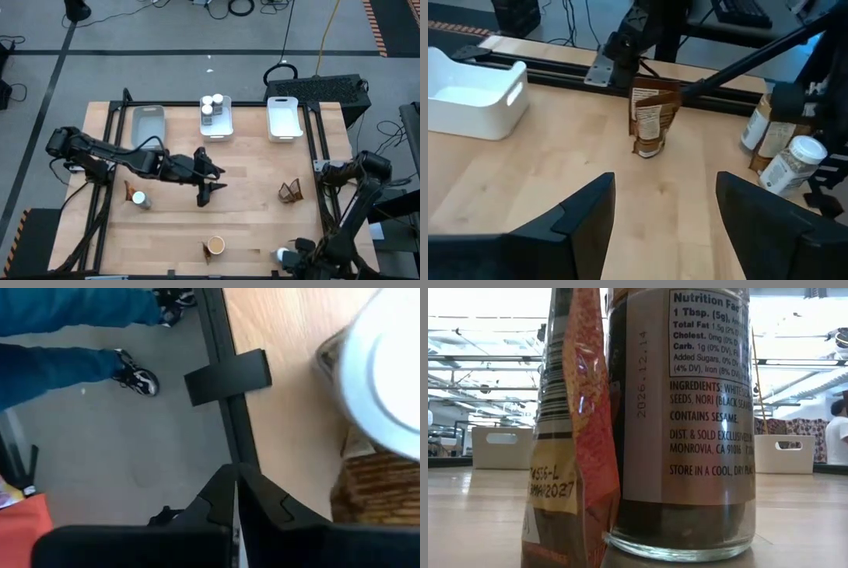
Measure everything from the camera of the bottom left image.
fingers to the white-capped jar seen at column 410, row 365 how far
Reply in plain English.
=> Estimated at 7.3 centimetres.
